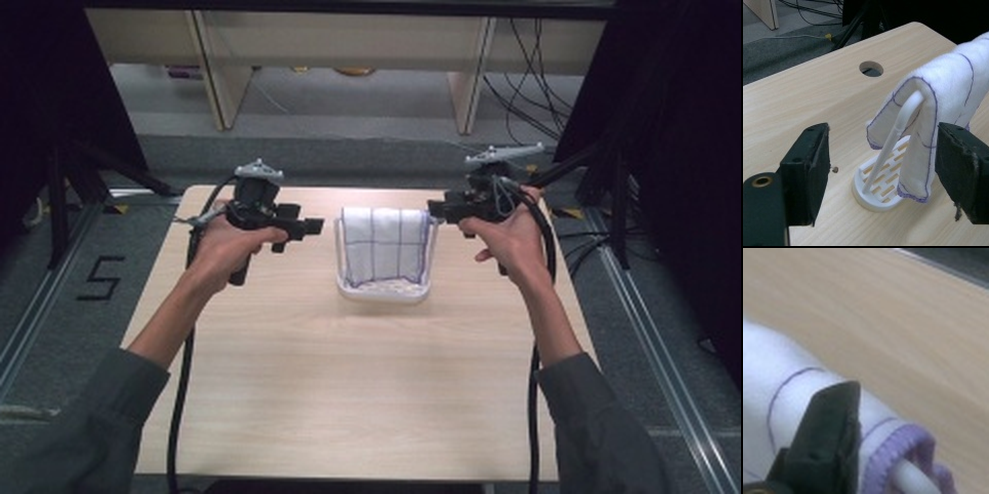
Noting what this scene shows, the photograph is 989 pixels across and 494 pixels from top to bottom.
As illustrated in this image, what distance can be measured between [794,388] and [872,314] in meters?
0.31

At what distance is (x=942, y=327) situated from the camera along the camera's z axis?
0.43m

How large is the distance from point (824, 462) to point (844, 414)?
17mm

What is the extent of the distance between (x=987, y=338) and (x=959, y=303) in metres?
0.05

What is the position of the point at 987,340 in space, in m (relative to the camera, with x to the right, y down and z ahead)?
(0.107, -0.027, 0.411)

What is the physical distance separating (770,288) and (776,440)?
365 mm

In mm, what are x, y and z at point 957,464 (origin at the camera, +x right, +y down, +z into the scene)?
(66, 68, 338)

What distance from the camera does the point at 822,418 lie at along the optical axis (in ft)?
0.28

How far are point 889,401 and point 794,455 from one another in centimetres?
31.2

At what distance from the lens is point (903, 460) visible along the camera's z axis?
13.0 centimetres

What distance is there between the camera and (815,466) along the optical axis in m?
0.07

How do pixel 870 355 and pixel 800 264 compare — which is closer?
pixel 870 355

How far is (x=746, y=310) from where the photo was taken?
1.559 feet

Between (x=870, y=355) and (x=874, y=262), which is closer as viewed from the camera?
(x=870, y=355)

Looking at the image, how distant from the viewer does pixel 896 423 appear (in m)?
0.13

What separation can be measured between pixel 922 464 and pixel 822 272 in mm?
389

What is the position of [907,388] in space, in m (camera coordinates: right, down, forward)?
(0.034, 0.015, 0.389)

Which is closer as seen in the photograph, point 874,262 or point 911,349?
point 911,349

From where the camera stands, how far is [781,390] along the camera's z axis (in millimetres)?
144

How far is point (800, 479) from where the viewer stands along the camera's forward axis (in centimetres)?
7.0

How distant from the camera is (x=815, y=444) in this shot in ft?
0.25
